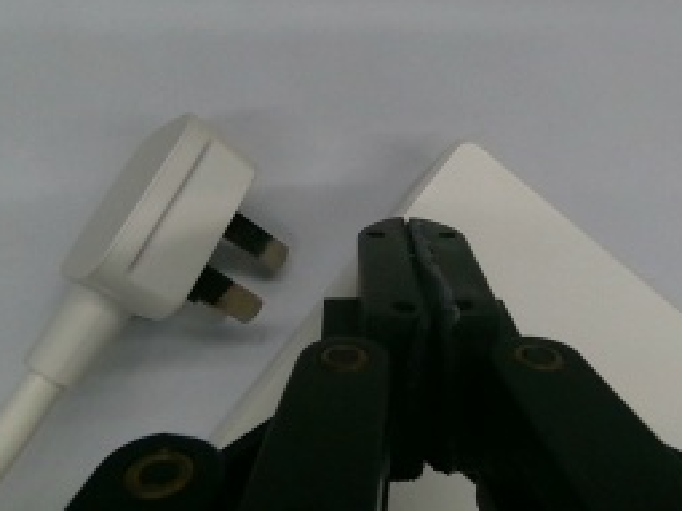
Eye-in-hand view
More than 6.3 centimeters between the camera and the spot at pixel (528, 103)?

Yes

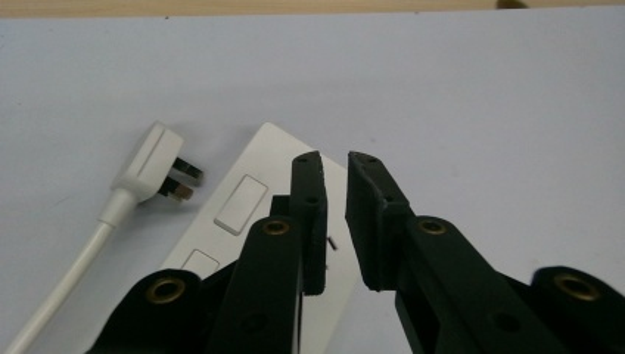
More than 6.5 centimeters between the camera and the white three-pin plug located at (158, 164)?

Yes

